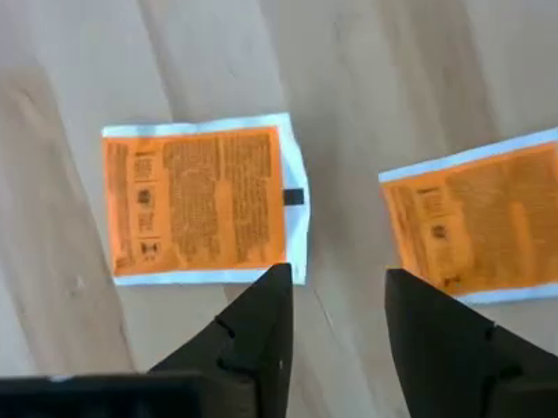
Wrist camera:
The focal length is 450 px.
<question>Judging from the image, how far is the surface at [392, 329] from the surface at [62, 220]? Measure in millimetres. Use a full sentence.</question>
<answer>distance from the surface at [392, 329] to the surface at [62, 220] is roughly 148 mm</answer>
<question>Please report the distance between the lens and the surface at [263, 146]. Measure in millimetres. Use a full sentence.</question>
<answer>Along the camera's viewing axis, the surface at [263, 146] is 177 mm out.</answer>
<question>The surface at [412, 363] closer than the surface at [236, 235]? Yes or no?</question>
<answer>yes</answer>
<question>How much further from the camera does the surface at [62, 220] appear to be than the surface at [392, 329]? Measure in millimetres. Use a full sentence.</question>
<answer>The difference in camera distance, the surface at [62, 220] minus the surface at [392, 329], is 92 mm.</answer>
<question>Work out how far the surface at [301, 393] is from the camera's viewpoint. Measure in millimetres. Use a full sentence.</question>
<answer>The surface at [301, 393] is at a depth of 189 mm.</answer>
